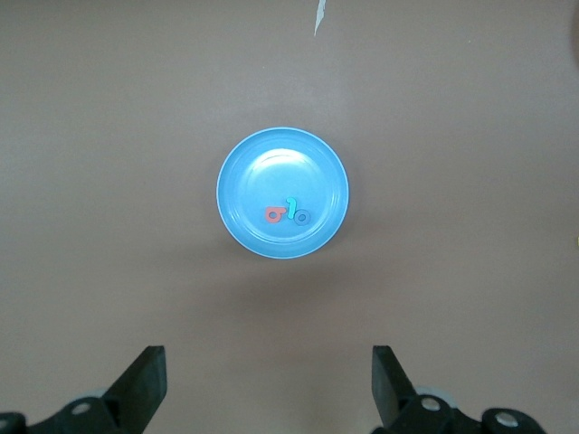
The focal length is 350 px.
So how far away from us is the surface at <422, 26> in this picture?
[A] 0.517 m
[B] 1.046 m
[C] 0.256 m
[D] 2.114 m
[A]
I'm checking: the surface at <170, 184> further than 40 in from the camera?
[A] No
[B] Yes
[A]
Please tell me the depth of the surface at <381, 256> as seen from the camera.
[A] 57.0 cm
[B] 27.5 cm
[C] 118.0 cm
[A]
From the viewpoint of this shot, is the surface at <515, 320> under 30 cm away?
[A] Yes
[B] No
[B]
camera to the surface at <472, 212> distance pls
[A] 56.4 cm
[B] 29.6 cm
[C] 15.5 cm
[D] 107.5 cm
[A]
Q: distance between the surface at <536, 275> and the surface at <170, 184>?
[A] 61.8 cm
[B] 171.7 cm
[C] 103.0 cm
[A]
